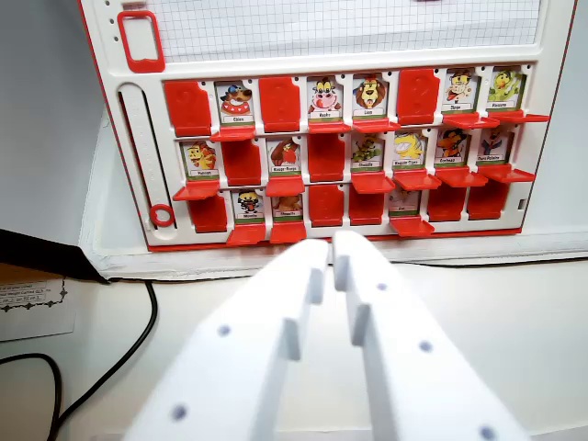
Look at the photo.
Question: Range to the game board @ x=496, y=202, in millimeters? Just the number.
Answer: 256

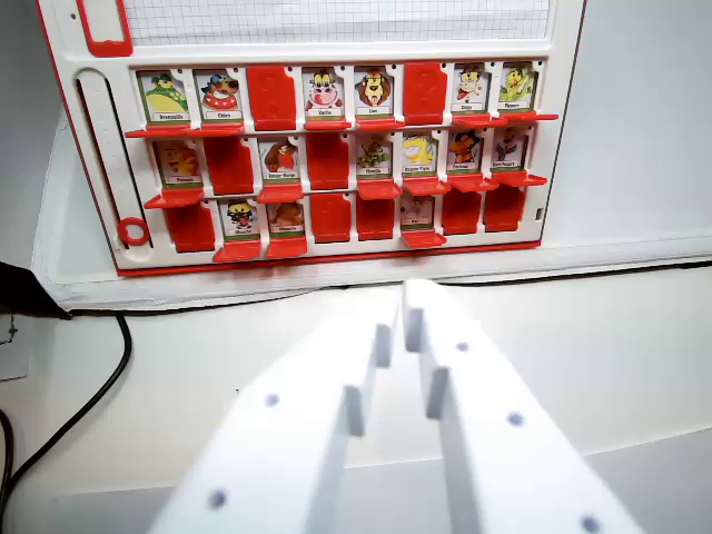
Question: Range to the white tabletop @ x=623, y=367, in millimeters? Just the number.
Answer: 282

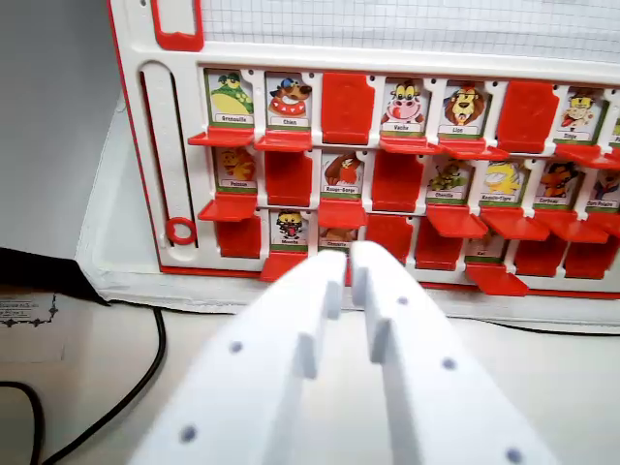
Question: Range to the printed label @ x=29, y=315, in millimeters? Just the number.
Answer: 235

